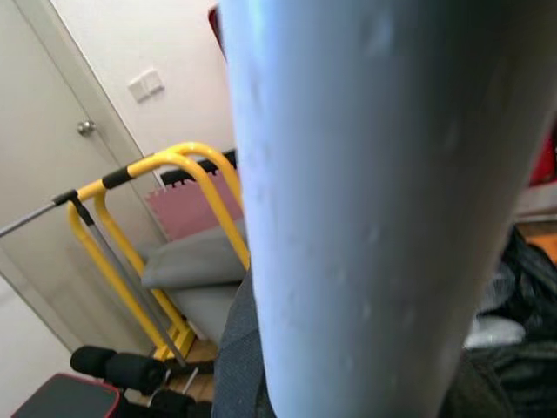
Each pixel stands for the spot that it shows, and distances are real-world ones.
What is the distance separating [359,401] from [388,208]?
3.8 cm

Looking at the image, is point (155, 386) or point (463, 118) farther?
point (155, 386)

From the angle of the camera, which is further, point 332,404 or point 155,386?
point 155,386

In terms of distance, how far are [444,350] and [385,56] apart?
50 millimetres

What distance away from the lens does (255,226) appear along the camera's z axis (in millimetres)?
61

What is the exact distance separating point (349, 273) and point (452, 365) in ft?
0.101

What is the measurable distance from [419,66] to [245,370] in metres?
0.066

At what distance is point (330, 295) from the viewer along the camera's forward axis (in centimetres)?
5.6

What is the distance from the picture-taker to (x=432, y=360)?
0.061m

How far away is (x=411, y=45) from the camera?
4.1cm

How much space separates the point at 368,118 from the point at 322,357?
0.041 meters

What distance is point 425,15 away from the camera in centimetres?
4.0

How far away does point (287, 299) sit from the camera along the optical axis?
0.060 metres

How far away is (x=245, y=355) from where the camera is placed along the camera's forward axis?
0.245ft

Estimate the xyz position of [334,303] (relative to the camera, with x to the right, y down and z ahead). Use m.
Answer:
(0.009, 0.016, 0.056)

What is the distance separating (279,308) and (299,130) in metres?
0.032

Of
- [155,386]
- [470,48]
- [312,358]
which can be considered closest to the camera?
[470,48]

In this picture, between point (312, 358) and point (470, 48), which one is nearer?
point (470, 48)

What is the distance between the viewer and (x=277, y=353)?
6.6 cm

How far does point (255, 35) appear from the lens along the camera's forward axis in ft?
0.158

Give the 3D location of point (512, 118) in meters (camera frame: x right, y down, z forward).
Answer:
(0.030, -0.011, 0.045)

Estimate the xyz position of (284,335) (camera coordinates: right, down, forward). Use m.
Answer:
(0.001, 0.024, 0.063)

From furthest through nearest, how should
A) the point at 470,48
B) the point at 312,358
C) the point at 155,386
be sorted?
the point at 155,386, the point at 312,358, the point at 470,48
